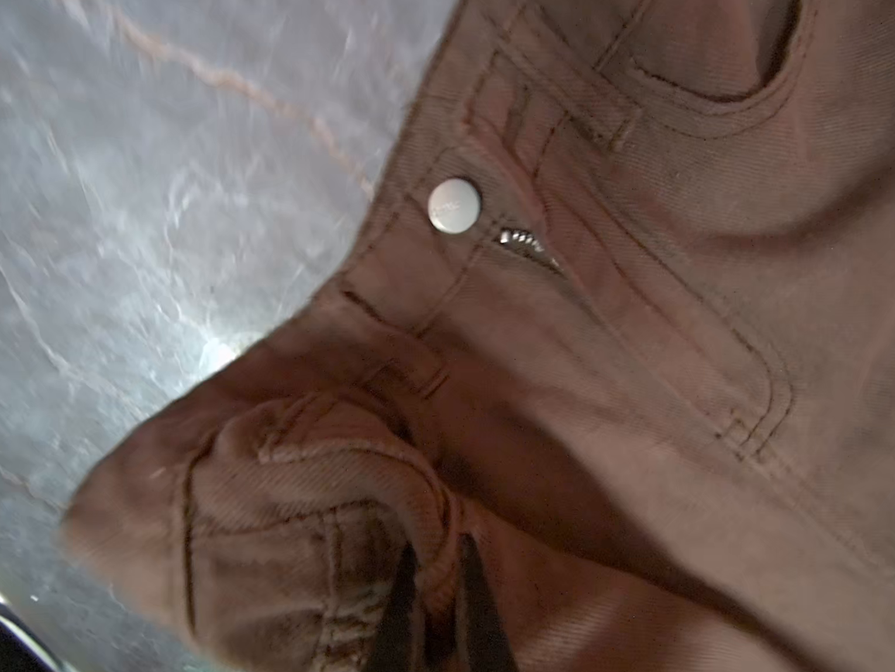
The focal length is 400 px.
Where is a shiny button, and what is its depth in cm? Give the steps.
Position in the image: (455, 199)
Opposite edges: (427, 206), (479, 206)
Size in pixels = 479 - 427 = 52 px
True size ~ 1.8 cm
Distance from the camera = focal length * true size / size in pixels = 400 * 1.8 / 52 = 13.8 cm
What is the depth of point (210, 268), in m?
0.144
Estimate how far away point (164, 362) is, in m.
0.147
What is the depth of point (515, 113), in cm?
13.1
